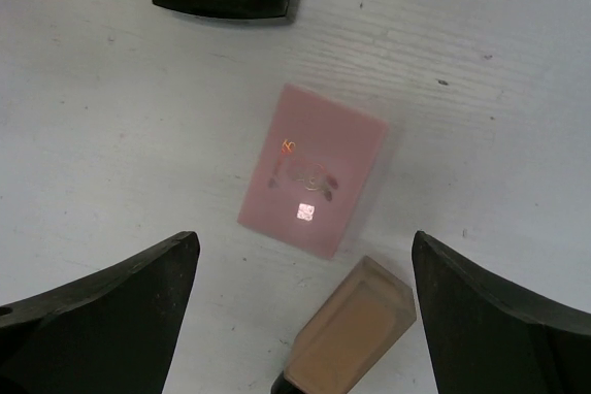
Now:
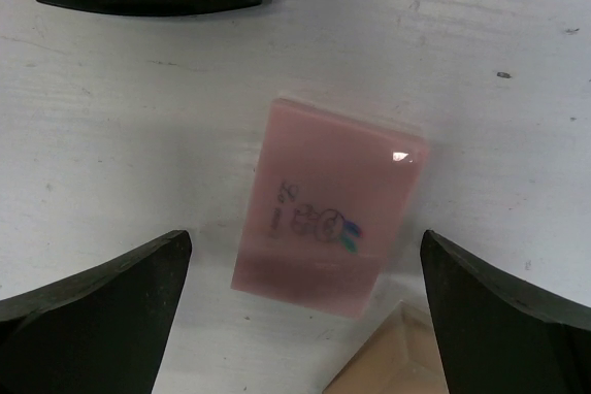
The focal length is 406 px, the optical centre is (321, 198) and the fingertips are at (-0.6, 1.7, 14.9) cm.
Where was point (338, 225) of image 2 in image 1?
[321, 177]
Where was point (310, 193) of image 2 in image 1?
[304, 150]
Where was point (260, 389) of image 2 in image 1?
[245, 330]
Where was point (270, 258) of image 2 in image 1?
[269, 200]
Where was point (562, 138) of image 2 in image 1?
[485, 132]
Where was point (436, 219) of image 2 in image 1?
[395, 186]
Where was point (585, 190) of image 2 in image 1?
[504, 174]
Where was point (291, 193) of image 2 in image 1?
[290, 149]
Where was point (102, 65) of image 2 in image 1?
[178, 53]
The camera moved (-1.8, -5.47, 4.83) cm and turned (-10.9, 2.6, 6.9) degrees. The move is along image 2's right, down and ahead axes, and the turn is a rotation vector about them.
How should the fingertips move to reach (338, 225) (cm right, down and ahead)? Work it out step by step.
Match in image 1: (321, 177)
Lens distortion: small
With the camera's turn undone = (321, 177) rotated by (10.9, -2.6, -6.9) degrees = (295, 99)
Shift in y = 99 − 225 = -126 px
Pixels from centre = 99 − 198 = -99 px
Depth = (focal length × move down − pixels from centre × move ahead) ÷ shift = (406 × (-5.47) − (-99) × 4.83) ÷ (-126) = (-2220.82 − (-478.17)) ÷ (-126) = -1742.65 ÷ (-126) = 13.8 cm
Right of the camera = (x − centre x) × depth ÷ focal length = (338 − 321) × 13.8 ÷ 406 = 0.6 cm
Down from the camera = (y − centre y) × depth ÷ focal length = (225 − 198) × 13.8 ÷ 406 = 0.9 cm
Offset = (right, down, depth) − fingertips = (0.6, 0.9, 13.8) − (-0.6, 1.7, 14.9) = (1.2, -0.8, -1.1) cm
Between the fingers? maybe
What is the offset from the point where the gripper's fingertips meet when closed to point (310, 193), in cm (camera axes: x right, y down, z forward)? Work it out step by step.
Match in image 1: (304, 150)
Lens distortion: small
With the camera's turn undone = (304, 150) rotated by (10.9, -2.6, -6.9) degrees = (274, 72)
Shift in y = 72 − 193 = -121 px
Pixels from centre = 72 − 198 = -126 px
Depth = (focal length × move down − pixels from centre × move ahead) ÷ shift = (406 × (-5.47) − (-126) × 4.83) ÷ (-121) = (-2220.82 − (-608.58)) ÷ (-121) = -1612.24 ÷ (-121) = 13.3 cm
Right of the camera = (x − centre x) × depth ÷ focal length = (310 − 321) × 13.3 ÷ 406 = -0.4 cm
Down from the camera = (y − centre y) × depth ÷ focal length = (193 − 198) × 13.3 ÷ 406 = -0.2 cm
Offset = (right, down, depth) − fingertips = (-0.4, -0.2, 13.3) − (-0.6, 1.7, 14.9) = (0.2, -1.9, -1.6) cm
Between the fingers? no
